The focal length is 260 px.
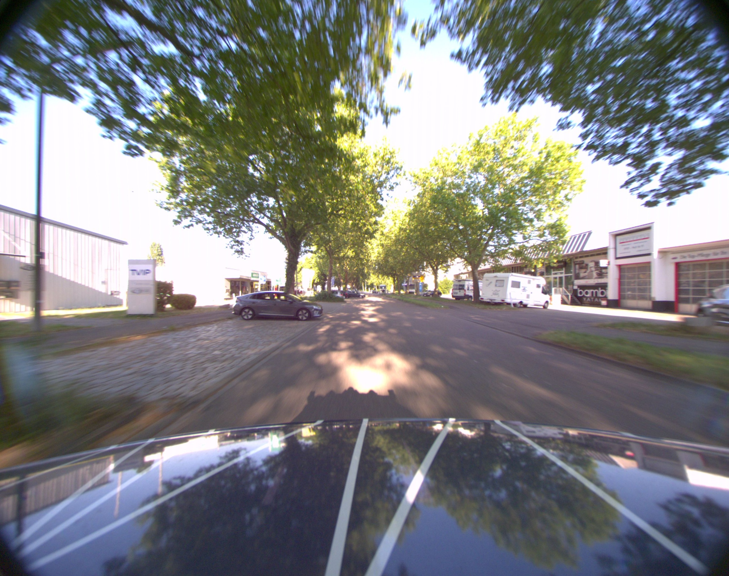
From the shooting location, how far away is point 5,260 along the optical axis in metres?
12.9

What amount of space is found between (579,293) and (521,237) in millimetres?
12952

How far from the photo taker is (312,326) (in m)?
11.6

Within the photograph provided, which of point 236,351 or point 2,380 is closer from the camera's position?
point 2,380

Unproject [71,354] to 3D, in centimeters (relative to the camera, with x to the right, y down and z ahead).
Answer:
(-679, 147, 591)

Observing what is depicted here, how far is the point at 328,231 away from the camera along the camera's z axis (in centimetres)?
1241

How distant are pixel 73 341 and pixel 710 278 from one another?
39278mm

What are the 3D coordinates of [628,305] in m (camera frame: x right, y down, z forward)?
(24.49, 1.38, 23.85)

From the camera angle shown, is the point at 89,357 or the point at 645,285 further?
the point at 645,285

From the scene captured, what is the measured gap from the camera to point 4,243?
1285 centimetres

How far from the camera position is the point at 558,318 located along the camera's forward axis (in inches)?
517

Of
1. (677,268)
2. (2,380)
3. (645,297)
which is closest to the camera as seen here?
(2,380)

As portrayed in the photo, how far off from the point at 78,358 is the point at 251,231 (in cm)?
1331

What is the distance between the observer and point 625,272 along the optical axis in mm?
24120

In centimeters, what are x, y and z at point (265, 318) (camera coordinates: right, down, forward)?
(-492, 137, 1255)

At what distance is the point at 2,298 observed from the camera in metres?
12.7

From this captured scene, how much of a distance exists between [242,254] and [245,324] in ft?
28.4

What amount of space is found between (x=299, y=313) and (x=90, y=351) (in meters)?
7.23

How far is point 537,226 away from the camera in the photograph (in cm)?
2032

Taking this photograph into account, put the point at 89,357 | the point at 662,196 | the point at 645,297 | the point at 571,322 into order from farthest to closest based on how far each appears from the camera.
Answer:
the point at 645,297 > the point at 571,322 > the point at 662,196 > the point at 89,357

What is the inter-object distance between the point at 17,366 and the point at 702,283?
36207 millimetres

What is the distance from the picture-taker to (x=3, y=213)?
1280cm

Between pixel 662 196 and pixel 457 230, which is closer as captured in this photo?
pixel 662 196
